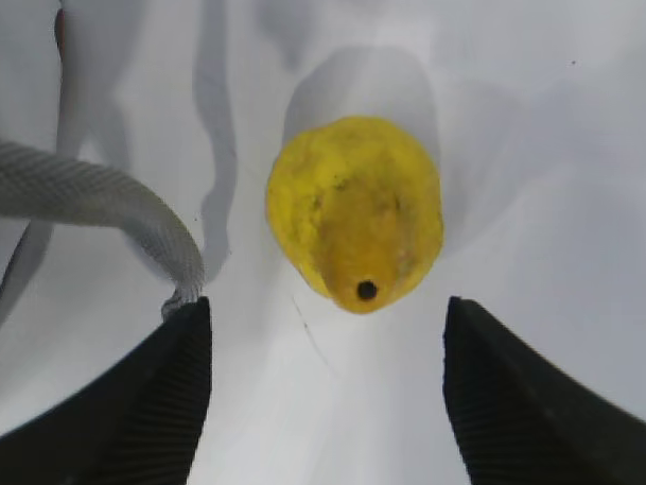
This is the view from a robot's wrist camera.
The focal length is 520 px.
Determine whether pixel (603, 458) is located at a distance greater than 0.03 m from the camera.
yes
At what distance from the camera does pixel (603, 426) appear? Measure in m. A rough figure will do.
0.07
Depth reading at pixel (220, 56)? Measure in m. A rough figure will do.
0.29
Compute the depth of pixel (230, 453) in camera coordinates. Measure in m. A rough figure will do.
0.30
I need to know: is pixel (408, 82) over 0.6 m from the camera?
no
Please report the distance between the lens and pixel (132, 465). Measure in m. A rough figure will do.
0.08
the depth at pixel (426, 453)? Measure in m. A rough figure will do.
0.29
